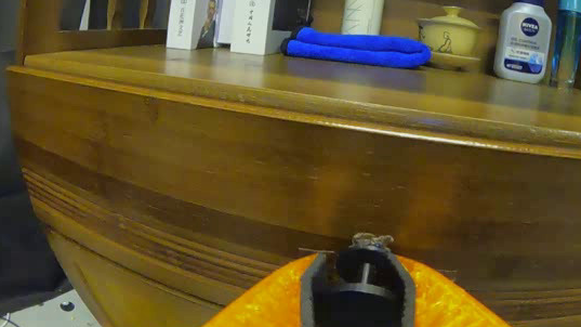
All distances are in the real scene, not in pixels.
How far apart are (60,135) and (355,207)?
0.18 meters

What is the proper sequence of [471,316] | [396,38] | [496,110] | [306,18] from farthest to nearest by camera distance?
[306,18]
[396,38]
[496,110]
[471,316]

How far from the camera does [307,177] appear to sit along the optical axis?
0.14 metres

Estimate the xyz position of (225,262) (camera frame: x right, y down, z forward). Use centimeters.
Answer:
(-3.6, 6.0, 18.1)

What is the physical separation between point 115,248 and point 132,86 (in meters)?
0.12

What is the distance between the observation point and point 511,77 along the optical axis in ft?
1.07

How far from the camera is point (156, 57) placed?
0.22 metres

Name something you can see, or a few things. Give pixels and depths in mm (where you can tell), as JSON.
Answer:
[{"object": "countertop", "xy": [357, 93]}, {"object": "wooden cabinet", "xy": [184, 147], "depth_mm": 160}, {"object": "folded blue cloth", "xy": [357, 48], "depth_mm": 301}, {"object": "small lidded cup", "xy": [451, 33], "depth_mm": 325}, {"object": "slim blue bottle", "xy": [569, 33], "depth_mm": 282}]

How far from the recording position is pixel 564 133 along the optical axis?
109 mm

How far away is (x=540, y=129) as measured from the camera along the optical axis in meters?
0.11

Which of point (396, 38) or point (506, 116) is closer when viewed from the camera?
point (506, 116)

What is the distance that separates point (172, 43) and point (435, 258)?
0.29 metres

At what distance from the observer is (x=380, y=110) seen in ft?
0.43

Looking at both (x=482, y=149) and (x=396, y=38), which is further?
(x=396, y=38)

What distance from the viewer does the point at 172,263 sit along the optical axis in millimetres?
195

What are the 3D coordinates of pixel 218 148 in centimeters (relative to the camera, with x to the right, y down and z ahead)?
(-3.2, -0.7, 15.4)

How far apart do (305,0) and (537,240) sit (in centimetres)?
38.5

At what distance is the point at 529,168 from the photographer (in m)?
0.11
